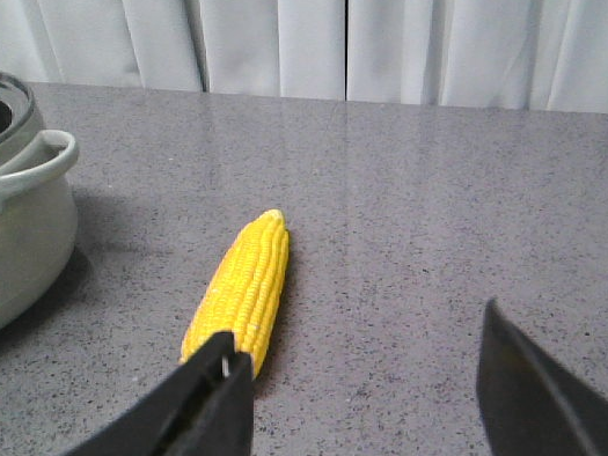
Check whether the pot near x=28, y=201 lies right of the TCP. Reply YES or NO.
NO

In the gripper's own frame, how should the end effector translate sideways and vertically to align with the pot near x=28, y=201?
left by 21.5 cm and down by 5.5 cm

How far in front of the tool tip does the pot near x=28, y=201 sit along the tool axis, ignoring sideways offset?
25.4 cm

